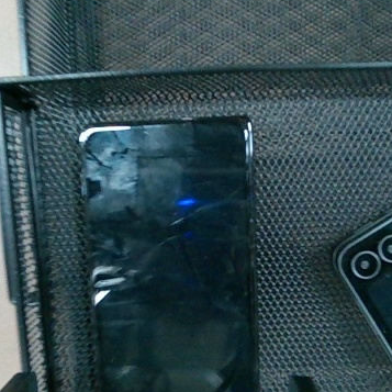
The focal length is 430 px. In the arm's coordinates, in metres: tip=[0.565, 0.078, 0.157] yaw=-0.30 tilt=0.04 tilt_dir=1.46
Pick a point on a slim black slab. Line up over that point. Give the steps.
Slim black slab: at (172, 297)
Going straight down, the gripper lands at: (171, 357)
Error right in the image ≈ 0.001 m
Error up in the image ≈ 0.028 m
Image right, in the arm's axes = (cos(yaw), sin(yaw)) = (cos(-0.30), sin(-0.30)) = (0.955, -0.296)
Image up, in the arm's axes = (-sin(yaw), cos(yaw)) = (0.296, 0.955)
Move = error right · image right + error up · image up = 0.001 · (0.955, -0.296) + 0.028 · (0.296, 0.955) = (0.009, 0.026) m
New position = tip + move = (0.565, 0.078) + (0.009, 0.026) = (0.574, 0.104) m
Distance to move = √(0.009² + 0.026²) = 0.028 m
Lined up to begin with (within 0.02 m)? 0.028 ≥ 0.02, so no
